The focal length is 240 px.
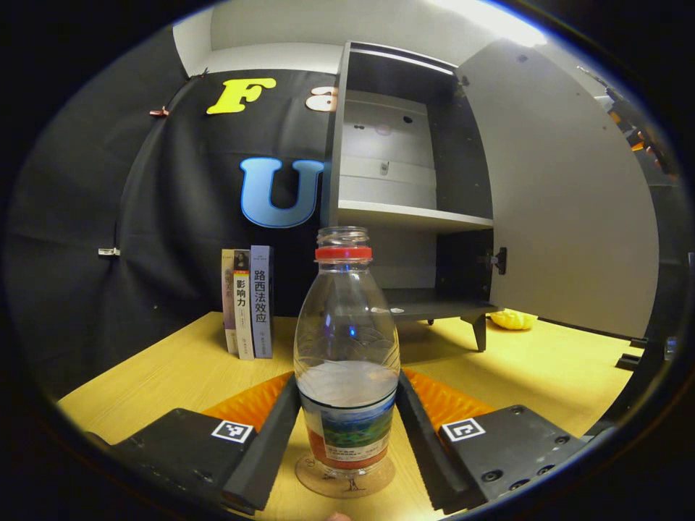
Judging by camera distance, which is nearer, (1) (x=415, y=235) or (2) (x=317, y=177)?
(1) (x=415, y=235)

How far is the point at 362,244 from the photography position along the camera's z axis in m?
0.112

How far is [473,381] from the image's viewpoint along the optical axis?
1.081 ft

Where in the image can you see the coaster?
[345,477]

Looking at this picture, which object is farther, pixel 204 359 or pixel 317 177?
pixel 317 177

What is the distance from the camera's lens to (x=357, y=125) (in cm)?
65.3

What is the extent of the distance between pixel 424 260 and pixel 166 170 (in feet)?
3.323

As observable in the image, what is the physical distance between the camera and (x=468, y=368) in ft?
1.252

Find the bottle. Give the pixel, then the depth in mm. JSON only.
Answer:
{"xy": [346, 354], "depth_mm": 97}

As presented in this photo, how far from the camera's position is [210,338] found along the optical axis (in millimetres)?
488

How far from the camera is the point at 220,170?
2.282 ft

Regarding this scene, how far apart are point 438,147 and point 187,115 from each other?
1.031m

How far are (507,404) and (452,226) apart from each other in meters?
0.432

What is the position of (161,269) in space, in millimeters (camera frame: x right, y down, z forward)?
(-681, 35, 646)

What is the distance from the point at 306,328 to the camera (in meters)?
0.107

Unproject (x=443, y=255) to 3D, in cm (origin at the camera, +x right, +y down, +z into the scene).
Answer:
(28.4, -1.9, 64.3)

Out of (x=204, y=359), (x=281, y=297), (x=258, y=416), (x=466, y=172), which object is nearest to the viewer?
(x=258, y=416)

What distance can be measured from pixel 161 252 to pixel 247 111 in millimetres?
718

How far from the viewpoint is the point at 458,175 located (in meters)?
0.569
